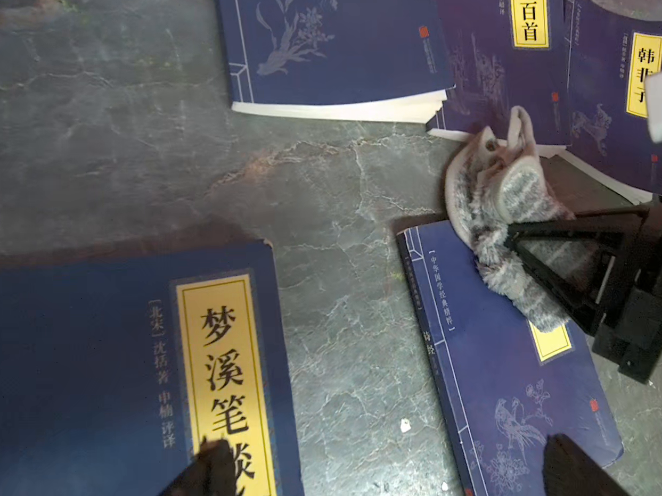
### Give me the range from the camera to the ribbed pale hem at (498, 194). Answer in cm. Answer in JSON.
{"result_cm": 21.0}

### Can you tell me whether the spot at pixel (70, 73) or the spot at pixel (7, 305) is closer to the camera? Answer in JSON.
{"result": "spot at pixel (7, 305)"}

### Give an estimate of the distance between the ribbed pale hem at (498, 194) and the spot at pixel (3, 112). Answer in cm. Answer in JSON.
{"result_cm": 24.4}

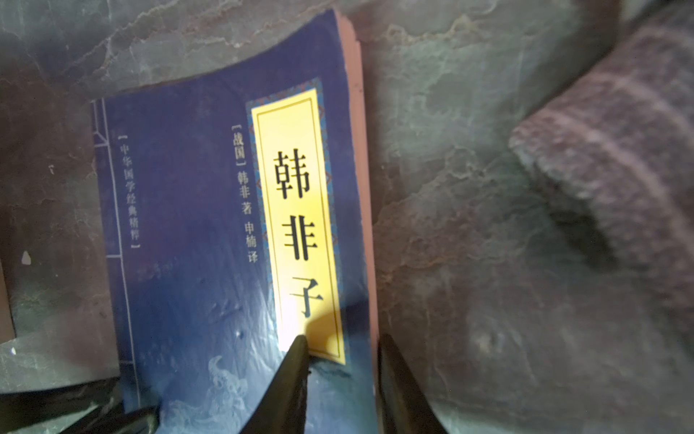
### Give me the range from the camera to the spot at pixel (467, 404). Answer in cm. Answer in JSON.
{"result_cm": 9.6}

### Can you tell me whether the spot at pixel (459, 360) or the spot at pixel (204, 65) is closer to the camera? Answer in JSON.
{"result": "spot at pixel (459, 360)"}

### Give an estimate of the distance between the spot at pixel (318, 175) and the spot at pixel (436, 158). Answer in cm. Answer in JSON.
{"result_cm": 4.5}

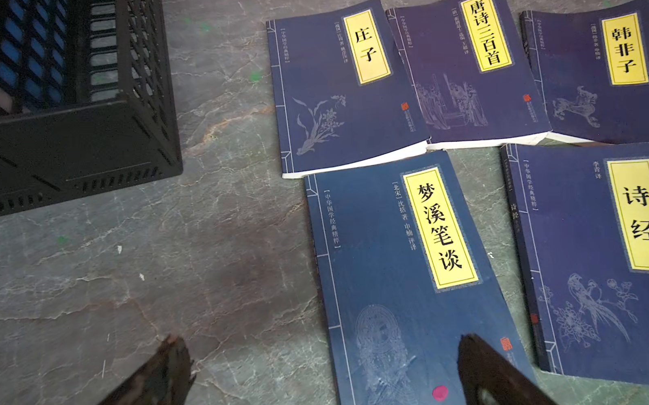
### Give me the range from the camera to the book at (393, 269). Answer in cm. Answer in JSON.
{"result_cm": 21.8}

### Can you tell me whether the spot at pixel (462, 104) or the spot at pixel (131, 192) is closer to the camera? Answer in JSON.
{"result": "spot at pixel (131, 192)"}

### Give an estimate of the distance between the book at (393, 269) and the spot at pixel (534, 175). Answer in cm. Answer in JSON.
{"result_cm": 16.8}

